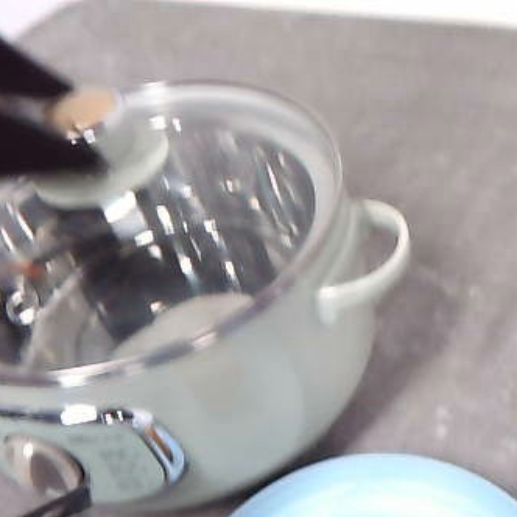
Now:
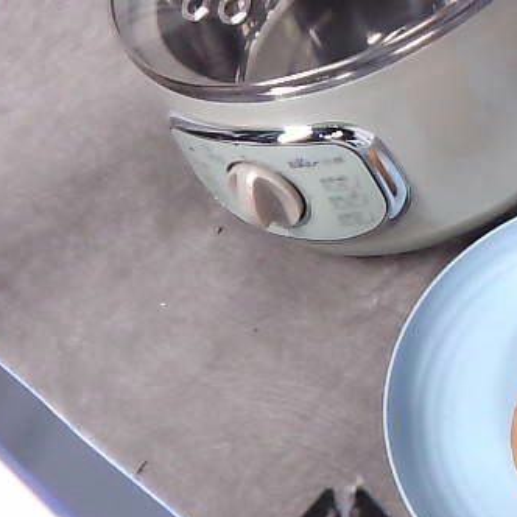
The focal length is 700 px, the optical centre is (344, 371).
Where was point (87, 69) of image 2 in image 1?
out of view
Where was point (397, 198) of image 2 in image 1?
[175, 466]
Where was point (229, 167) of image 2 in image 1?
[6, 438]
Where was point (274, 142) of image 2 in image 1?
[54, 421]
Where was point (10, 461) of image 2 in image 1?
out of view
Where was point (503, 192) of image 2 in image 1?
[273, 457]
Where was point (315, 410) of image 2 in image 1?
out of view
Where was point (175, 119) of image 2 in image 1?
out of view
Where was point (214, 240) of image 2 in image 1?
out of view
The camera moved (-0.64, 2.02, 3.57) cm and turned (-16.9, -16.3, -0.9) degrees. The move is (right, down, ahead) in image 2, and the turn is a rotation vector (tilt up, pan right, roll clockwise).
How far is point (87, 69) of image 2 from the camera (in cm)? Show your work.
Same point in image 1: out of view, so can't triangulate
Depth ~ 58.1 cm
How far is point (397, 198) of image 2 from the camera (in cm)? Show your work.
Same point in image 1: (175, 466)
Lens distortion: small
With the camera's turn undone = (175, 466) rotated by (16.9, 16.3, 0.9) degrees = (379, 256)
Disparity in y = 256 - 198 = 58 px
Pixels from centre = 256 - 371 = -115 px
Depth = (focal length * move down - pixels from centre * move ahead) / disparity = (700 * 2.02 - (-115) * 3.57) / 58 = (1414 - (-410.55)) / 58 = 1824.55 / 58 = 31.5 cm
